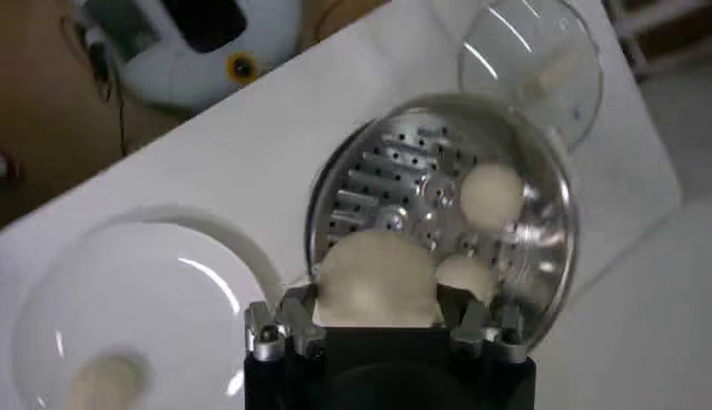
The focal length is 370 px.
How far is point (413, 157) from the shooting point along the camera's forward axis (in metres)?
0.427

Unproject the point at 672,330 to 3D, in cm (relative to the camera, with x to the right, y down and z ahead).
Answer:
(43.8, 17.3, 50.7)

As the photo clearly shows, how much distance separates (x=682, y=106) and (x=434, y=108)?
1030mm

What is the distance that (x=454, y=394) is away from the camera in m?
0.124

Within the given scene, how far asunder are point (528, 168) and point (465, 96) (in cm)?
13.2

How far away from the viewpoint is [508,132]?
40.6 centimetres

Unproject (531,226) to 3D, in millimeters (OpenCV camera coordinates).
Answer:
(210, 25, 444)

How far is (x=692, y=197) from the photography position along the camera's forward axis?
27.72 inches

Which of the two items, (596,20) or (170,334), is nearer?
(170,334)

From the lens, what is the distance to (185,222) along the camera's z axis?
0.504 m

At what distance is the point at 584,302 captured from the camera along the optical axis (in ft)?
2.096

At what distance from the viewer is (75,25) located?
1.052 meters

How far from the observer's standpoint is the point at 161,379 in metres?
0.504

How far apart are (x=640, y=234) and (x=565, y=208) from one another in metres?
0.428

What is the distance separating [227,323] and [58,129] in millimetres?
970

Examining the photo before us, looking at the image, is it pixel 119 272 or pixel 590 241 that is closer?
pixel 119 272

